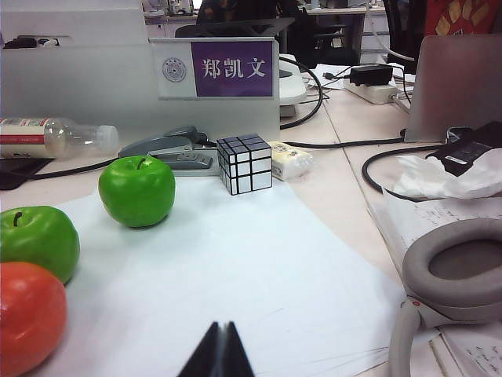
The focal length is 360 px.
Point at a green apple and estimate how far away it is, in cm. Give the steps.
Location: (136, 184)
Edge pixels: (100, 194), (174, 188)
Apparent span = sqrt((174 - 100)^2 + (194 - 188)^2) = 74 px
Physical span: about 7.6 cm
Depth = focal length * physical span / apparent span = 360 * 7.6 / 74 = 37.0 cm
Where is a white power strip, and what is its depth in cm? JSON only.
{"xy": [379, 94], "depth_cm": 77.8}
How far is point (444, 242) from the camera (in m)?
0.29
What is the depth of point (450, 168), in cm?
46.5
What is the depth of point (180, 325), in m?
0.28
